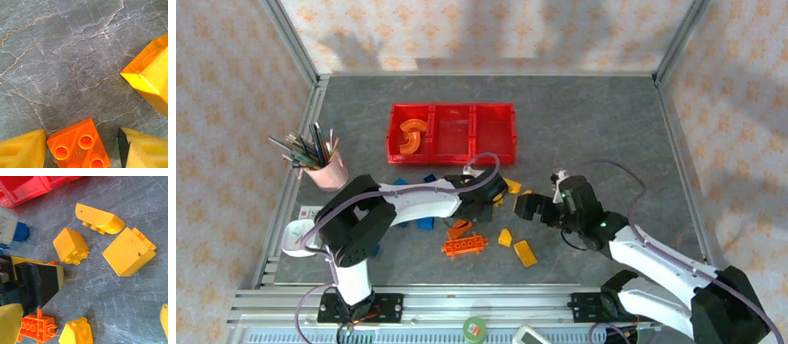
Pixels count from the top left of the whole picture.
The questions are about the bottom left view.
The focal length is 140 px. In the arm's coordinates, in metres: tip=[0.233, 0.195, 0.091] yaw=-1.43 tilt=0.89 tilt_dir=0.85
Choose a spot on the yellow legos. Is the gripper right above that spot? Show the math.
Yellow legos: pixel (129, 251)
Going straight down, the gripper lands at: (134, 299)
Error right in the picture ≈ 0.010 m, after correcting for the viewing angle (in raw pixels, the point is left of the landing spot)
Error up in the picture ≈ 0.048 m
Picture right, in the arm's axes = (cos(yaw), sin(yaw)) = (cos(-1.43), sin(-1.43)) = (0.140, -0.990)
Picture up, in the arm's axes = (-sin(yaw), cos(yaw)) = (0.990, 0.140)
Move = error right * picture right + error up * picture up = 0.010 * (0.140, -0.990) + 0.048 * (0.990, 0.140) = (0.049, -0.003) m
New position = tip + move = (0.233, 0.195) + (0.049, -0.003) = (0.282, 0.192) m
Length of the move = sqrt(0.049^2 + (-0.003)^2) = 0.049 m
Lined up (within 0.02 m)? 0.049 >= 0.02, so no
